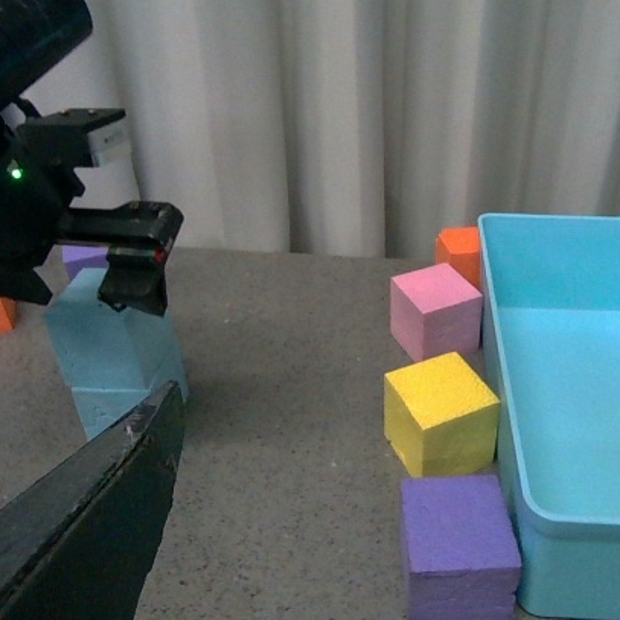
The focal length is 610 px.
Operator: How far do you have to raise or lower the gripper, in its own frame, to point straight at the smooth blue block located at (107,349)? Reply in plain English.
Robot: You'd move 18 cm down.
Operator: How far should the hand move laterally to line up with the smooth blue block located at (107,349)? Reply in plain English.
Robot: Best guess: 18 cm to the left.
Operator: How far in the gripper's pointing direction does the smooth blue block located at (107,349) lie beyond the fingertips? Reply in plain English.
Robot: 24 cm ahead.
